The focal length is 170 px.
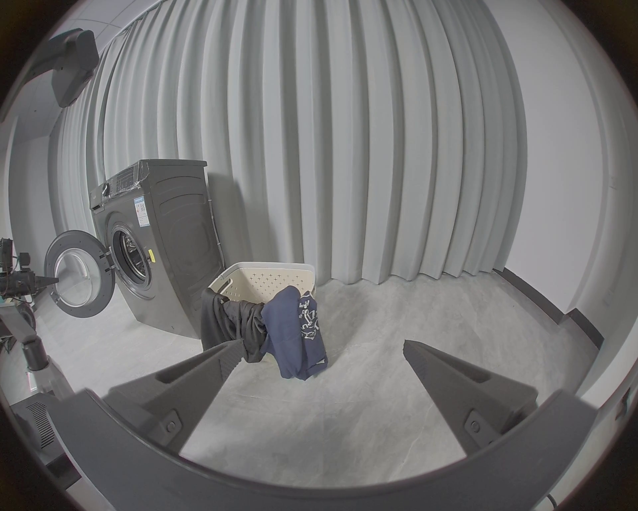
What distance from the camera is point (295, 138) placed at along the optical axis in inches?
32.86

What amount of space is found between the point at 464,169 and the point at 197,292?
5.431 ft

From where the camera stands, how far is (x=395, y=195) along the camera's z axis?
922 mm

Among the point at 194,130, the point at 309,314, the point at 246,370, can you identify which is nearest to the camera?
the point at 309,314

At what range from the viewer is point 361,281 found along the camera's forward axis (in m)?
1.222

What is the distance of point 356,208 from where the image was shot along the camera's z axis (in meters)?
0.963

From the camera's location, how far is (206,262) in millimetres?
802

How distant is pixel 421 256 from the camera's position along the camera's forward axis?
109.5 cm

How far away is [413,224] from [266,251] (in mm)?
964

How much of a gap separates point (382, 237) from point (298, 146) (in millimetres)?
725

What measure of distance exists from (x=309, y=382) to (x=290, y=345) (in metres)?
0.231

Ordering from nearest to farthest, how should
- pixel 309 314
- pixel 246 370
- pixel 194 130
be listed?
pixel 309 314, pixel 246 370, pixel 194 130

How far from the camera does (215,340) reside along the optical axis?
0.522 meters

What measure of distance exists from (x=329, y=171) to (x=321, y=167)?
0.061 m

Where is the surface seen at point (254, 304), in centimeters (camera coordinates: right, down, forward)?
(-20.3, 15.5, 50.6)

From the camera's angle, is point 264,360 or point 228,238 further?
point 228,238

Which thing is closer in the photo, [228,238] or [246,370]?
[246,370]

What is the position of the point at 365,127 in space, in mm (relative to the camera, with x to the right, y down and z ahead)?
(249, -695, 794)

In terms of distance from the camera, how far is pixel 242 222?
100.8 cm

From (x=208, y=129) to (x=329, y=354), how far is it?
1.343 meters

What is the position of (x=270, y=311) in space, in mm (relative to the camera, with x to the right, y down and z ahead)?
(-142, 162, 471)

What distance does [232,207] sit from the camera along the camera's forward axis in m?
0.996
